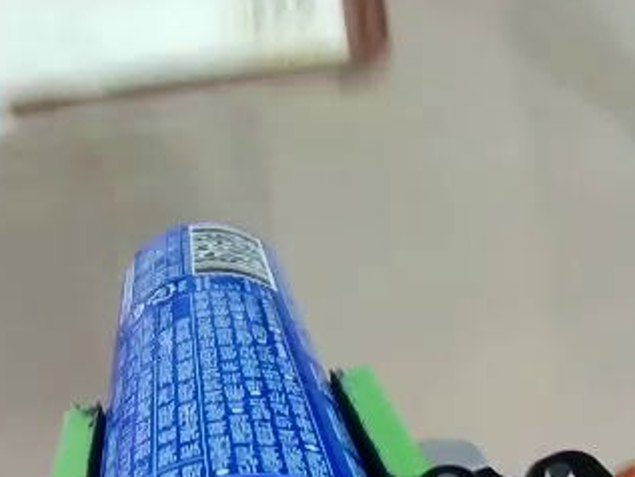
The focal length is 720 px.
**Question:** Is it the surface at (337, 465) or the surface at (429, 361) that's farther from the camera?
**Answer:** The surface at (429, 361) is the farther one.

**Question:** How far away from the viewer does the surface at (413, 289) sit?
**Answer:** Roughly 0.539 meters from the viewpoint.

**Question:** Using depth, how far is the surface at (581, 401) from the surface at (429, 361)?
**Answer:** Around 0.173 meters.

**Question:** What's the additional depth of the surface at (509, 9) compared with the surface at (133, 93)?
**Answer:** 0.262 meters.

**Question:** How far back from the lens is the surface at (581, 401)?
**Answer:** Its depth is about 0.618 meters.

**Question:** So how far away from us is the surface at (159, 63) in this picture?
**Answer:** Close to 0.438 meters.

